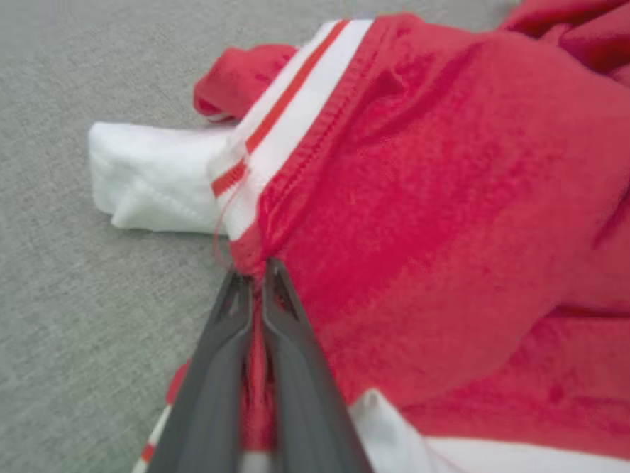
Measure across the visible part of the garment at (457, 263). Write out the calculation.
True span ≈ 11.8 cm
Endpoints: (457, 30), (457, 465)
Span in pixels = 465 - 30 = 435 px
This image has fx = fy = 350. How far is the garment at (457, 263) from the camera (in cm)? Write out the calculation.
Distance from the camera = focal length × true span / span in pixels = 350 × 11.8 / 435 = 9.5 cm
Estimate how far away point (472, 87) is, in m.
0.10
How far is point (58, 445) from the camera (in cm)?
8.3
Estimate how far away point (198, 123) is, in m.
0.14
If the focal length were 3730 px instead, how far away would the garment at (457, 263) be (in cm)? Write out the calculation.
Distance from the camera = focal length × true span / span in pixels = 3730 × 11.8 / 435 = 101.2 cm
